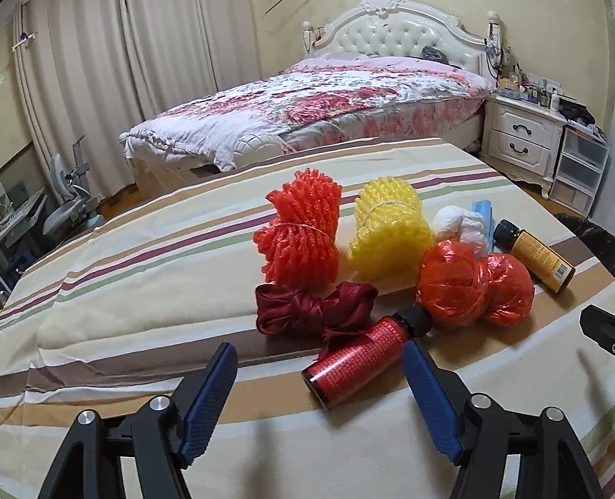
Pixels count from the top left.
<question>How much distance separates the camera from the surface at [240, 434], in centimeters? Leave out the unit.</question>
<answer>11.5</answer>
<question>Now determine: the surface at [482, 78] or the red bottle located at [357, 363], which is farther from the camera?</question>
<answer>surface at [482, 78]</answer>
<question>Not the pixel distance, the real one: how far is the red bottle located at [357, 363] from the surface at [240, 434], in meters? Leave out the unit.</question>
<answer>0.070</answer>
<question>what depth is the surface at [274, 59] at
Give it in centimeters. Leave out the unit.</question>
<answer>276.6</answer>
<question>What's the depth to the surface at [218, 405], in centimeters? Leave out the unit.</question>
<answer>8.7</answer>
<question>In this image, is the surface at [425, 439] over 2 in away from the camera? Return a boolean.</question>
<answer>true</answer>
